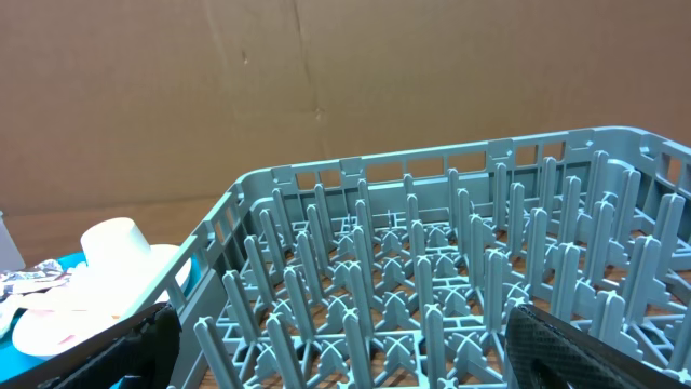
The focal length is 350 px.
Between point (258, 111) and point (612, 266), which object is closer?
point (612, 266)

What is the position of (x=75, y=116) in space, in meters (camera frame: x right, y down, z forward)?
(-0.505, -0.145, 0.655)

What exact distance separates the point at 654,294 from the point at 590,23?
0.38 meters

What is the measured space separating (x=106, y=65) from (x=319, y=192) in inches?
18.31

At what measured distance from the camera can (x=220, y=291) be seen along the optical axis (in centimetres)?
36.5

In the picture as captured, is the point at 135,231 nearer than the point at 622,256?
No

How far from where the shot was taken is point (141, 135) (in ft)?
2.15

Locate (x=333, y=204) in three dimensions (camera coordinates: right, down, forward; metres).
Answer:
(-0.013, 0.016, 0.470)

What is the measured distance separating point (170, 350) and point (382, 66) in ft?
1.71

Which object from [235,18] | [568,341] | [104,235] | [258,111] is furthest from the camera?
[258,111]

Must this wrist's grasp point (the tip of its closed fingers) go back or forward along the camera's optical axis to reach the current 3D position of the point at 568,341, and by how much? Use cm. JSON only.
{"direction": "back", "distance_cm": 2.4}

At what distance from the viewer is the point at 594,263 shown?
12.74 inches

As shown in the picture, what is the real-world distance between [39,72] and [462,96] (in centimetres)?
74.2

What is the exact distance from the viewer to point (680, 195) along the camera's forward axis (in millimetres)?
325

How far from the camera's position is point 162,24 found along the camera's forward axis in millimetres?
556

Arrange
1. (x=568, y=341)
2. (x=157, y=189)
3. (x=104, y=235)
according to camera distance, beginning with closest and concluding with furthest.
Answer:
(x=568, y=341) < (x=104, y=235) < (x=157, y=189)

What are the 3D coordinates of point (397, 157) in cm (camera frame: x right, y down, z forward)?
(6.9, -4.5, 44.0)

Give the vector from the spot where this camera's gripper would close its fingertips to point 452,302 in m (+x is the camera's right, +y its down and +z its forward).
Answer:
(0.103, 0.067, 0.231)

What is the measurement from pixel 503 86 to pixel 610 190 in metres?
0.21

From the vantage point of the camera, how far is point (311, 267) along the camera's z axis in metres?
0.36

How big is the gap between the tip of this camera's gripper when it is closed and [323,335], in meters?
0.24

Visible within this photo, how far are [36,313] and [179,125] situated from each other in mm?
359

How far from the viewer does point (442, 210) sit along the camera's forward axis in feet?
1.51

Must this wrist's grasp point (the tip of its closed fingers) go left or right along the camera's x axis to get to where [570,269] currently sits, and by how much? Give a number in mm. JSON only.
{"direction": "right", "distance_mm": 172}

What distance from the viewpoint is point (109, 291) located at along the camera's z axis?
0.41 meters

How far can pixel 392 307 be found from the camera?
32.9 cm

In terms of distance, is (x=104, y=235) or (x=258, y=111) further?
(x=258, y=111)
